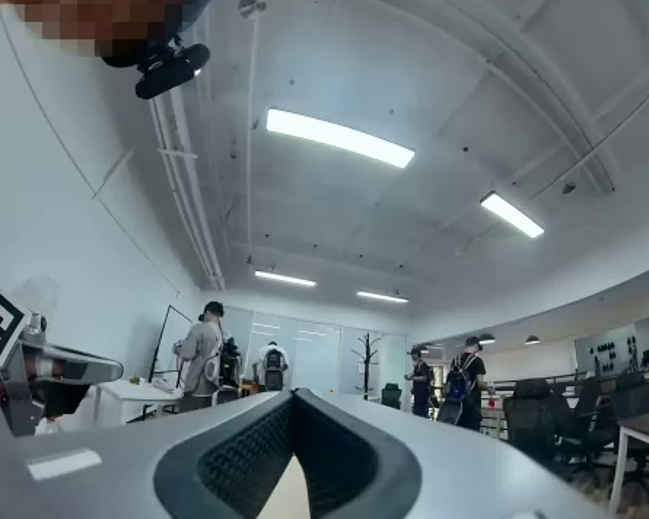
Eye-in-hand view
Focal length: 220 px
| the spot at pixel (330, 127) or the spot at pixel (267, 254) farther away | The spot at pixel (267, 254). |
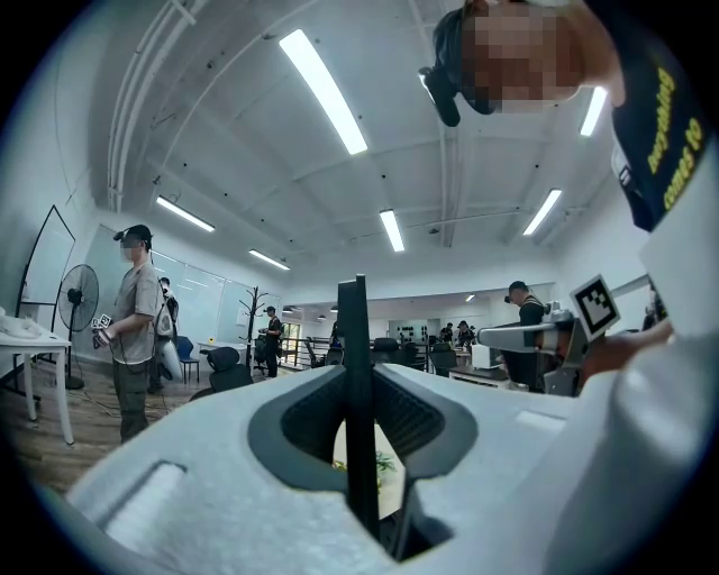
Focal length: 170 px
| the spot at pixel (430, 293) or the spot at pixel (376, 185) farther away | The spot at pixel (430, 293). |
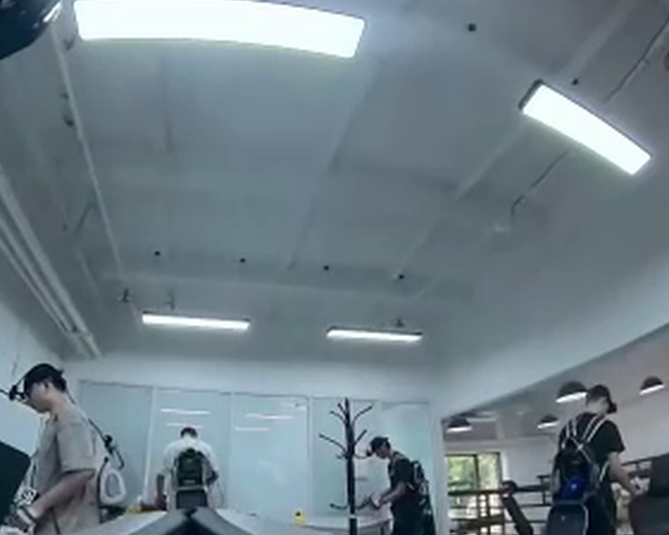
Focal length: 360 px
| the spot at pixel (382, 29) or the spot at pixel (213, 462) farther away | The spot at pixel (213, 462). |
